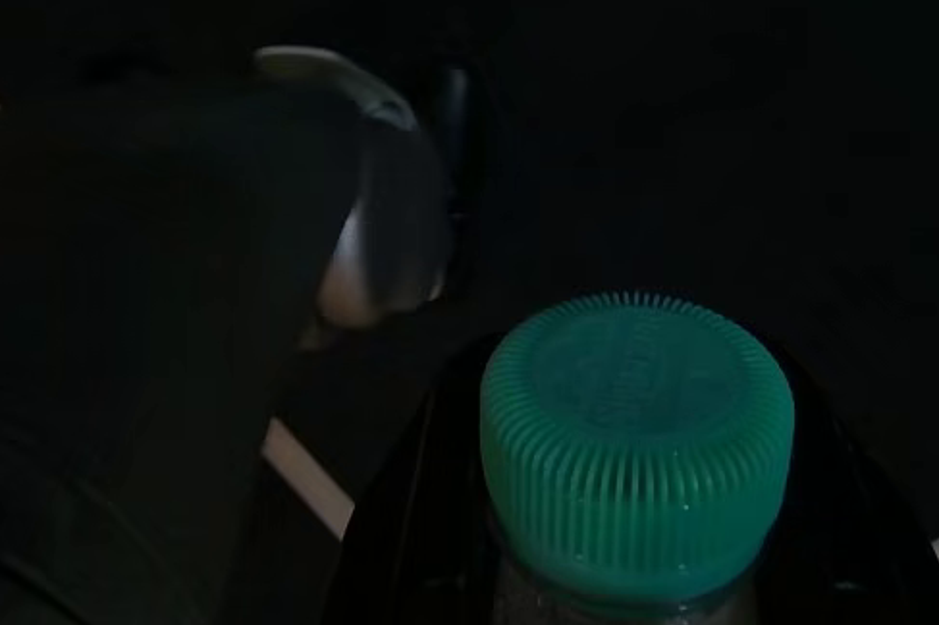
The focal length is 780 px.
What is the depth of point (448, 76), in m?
0.569
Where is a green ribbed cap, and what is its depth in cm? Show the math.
Pixel: (637, 415)
Edges: (482, 449), (789, 449)
Span in pixels = 789 - 482 = 307 px
Actual span: about 2.6 cm
Distance = focal length * actual span / span in pixels = 780 * 2.6 / 307 = 6.6 cm
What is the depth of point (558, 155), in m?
0.585
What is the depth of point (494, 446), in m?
0.067
